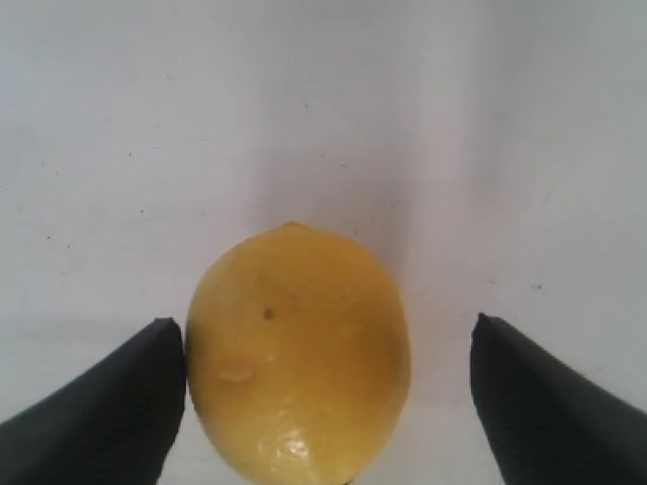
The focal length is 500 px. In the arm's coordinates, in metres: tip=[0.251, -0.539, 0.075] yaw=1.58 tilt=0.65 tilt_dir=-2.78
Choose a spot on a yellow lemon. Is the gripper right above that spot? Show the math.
Yellow lemon: at (298, 354)
Going straight down, the gripper lands at: (328, 352)
Error right in the image ~ 0.000 m
Error up in the image ~ 0.000 m
Image right, in the arm's axes = (cos(yaw), sin(yaw)) = (cos(1.58), sin(1.58)) = (-0.009, 1.000)
Image up, in the arm's axes = (-sin(yaw), cos(yaw)) = (-1.000, -0.009)
Move = error right * image right + error up * image up = 0.000 * (-0.009, 1.000) + 0.000 * (-1.000, -0.009) = (0.000, 0.000) m
Goal = tip + move = (0.251, -0.539) + (0.000, 0.000) = (0.251, -0.539) m
Distance to move = sqrt(0.000**2 + 0.000**2) = 0.000 m
Lined up (within 0.02 m)? 0.000 < 0.02, so yes
